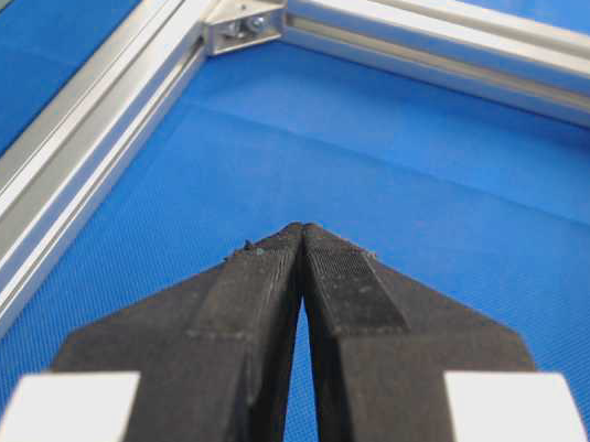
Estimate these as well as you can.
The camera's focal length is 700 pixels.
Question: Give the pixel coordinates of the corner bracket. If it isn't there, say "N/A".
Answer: <245, 24>

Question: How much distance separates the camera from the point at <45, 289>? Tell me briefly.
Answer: The point at <45, 289> sits about 10.1 inches away.

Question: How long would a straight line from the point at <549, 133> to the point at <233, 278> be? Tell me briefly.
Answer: I get 9.8 inches.

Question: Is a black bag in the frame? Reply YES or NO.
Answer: NO

